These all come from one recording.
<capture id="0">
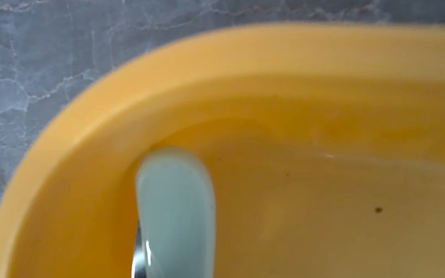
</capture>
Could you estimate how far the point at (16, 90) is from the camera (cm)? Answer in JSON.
{"value_cm": 10}
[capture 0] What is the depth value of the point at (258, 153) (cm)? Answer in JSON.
{"value_cm": 10}
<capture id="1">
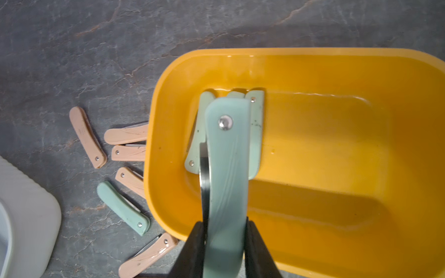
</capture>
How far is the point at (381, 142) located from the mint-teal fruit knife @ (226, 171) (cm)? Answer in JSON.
{"value_cm": 18}
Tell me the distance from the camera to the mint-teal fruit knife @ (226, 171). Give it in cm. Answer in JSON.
{"value_cm": 8}
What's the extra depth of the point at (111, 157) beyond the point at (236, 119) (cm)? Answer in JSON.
{"value_cm": 17}
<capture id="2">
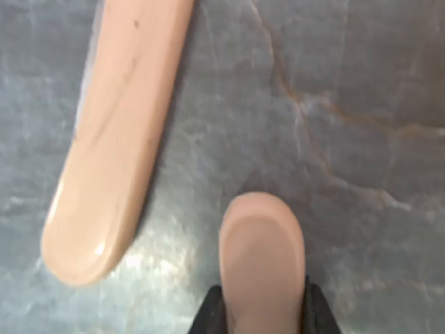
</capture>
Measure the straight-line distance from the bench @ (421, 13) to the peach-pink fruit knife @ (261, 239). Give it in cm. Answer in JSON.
{"value_cm": 7}
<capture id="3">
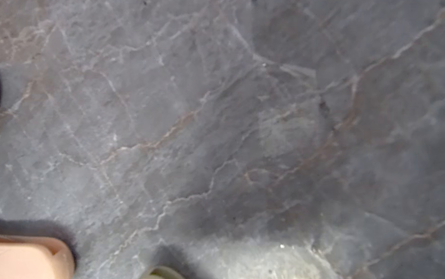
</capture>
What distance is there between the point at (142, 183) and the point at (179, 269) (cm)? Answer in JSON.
{"value_cm": 3}
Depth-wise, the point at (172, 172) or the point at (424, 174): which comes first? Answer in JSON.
{"value": "point at (424, 174)"}
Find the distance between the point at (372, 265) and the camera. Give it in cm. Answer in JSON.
{"value_cm": 9}
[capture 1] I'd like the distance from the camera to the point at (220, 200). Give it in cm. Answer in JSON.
{"value_cm": 8}
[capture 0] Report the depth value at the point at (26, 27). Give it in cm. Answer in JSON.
{"value_cm": 10}
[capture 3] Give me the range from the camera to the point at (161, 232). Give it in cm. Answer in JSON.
{"value_cm": 12}
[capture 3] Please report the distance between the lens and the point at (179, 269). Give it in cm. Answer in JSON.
{"value_cm": 12}
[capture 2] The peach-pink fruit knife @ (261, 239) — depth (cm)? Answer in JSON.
{"value_cm": 8}
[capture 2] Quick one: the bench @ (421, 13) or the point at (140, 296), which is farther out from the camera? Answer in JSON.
{"value": "point at (140, 296)"}
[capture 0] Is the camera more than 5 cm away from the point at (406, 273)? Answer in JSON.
{"value": true}
